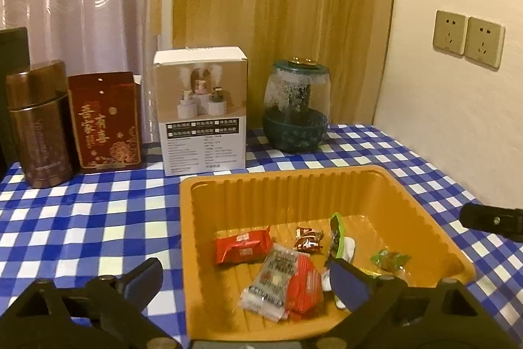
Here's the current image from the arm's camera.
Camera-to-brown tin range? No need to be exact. 35 cm
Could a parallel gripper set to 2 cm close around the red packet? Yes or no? No
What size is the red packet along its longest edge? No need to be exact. 6 cm
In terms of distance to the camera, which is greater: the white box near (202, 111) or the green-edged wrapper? The white box
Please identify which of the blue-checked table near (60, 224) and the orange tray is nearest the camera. The orange tray
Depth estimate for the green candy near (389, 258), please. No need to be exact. 30 cm
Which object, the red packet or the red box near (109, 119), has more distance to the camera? The red box
